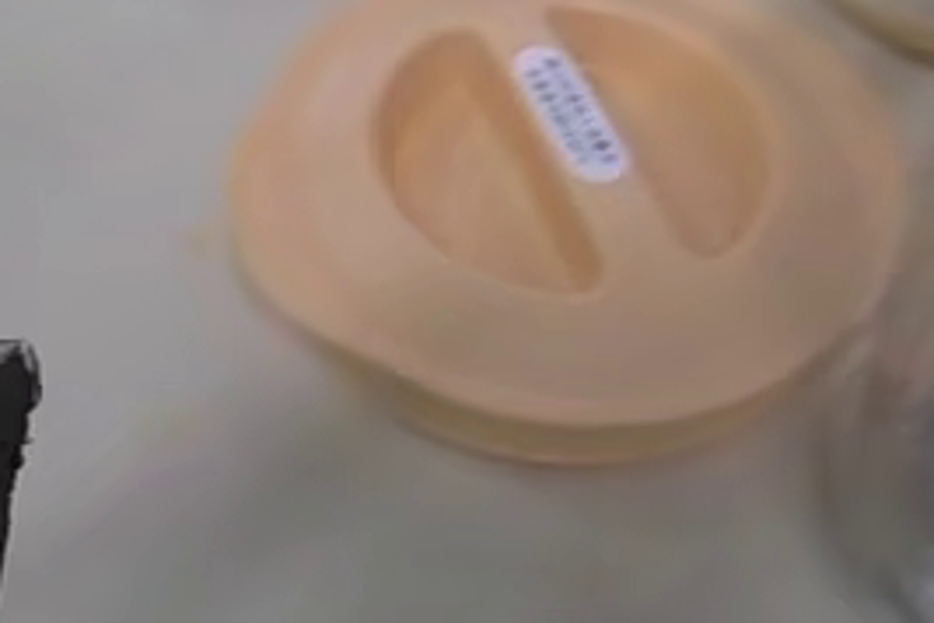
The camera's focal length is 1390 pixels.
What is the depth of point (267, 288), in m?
0.267
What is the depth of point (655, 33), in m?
0.304
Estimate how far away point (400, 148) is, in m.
0.291
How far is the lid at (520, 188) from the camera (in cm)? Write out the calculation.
Physical size ≈ 12.5 cm
Edges: (277, 88), (849, 324)
Apparent size = √((849 − 277)² + (324 − 88)²) = 619 px
Depth = focal length × physical size / apparent size = 1390 × 12.5 / 619 = 28.1 cm
